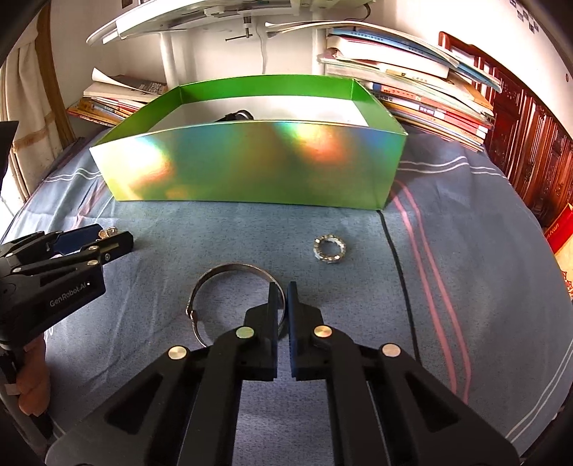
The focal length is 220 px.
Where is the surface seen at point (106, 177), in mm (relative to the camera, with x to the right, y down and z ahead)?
(-182, -57, 167)

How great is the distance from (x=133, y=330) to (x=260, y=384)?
0.09 meters

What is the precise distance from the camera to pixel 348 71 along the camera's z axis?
24.6 cm

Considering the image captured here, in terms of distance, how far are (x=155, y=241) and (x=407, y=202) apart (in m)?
0.22

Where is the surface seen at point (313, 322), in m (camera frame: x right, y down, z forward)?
(0.012, 0.037, 0.084)

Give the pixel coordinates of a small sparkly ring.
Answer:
(330,249)

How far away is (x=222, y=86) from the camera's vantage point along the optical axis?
0.875ft

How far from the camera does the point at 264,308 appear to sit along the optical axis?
0.306 ft

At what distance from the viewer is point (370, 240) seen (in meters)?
0.15

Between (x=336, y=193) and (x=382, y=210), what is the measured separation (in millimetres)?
45

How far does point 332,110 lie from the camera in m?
0.29

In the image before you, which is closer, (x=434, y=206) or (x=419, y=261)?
(x=419, y=261)

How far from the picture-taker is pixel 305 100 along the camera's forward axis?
281mm

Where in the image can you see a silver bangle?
(229, 267)

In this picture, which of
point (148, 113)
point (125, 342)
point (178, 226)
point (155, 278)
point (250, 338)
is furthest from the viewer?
point (148, 113)

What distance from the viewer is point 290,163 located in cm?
14.8

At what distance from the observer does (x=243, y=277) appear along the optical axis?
139mm

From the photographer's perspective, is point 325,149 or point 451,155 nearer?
point 325,149

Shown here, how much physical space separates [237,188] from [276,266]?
7.1 centimetres

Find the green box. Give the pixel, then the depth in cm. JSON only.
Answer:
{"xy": [251, 165], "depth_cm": 15.2}
